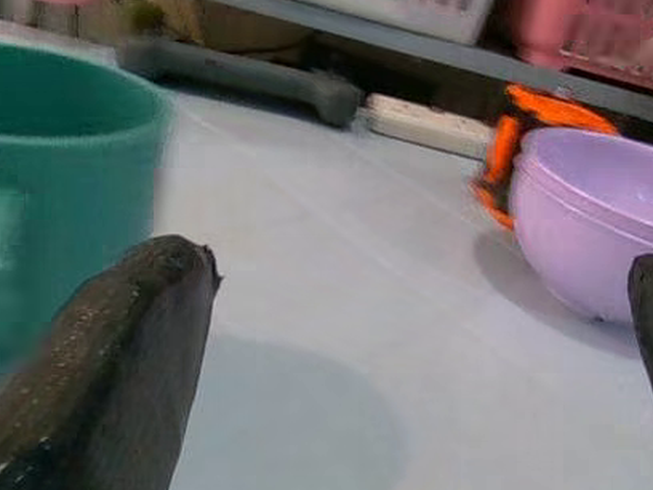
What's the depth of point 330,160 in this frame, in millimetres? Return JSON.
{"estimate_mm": 471}

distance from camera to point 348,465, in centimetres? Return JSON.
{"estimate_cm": 21.2}

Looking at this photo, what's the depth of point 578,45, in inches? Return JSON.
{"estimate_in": 23.5}

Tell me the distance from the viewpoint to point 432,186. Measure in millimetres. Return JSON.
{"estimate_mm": 480}

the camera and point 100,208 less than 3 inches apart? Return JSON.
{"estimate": false}

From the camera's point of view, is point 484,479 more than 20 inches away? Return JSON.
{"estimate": false}

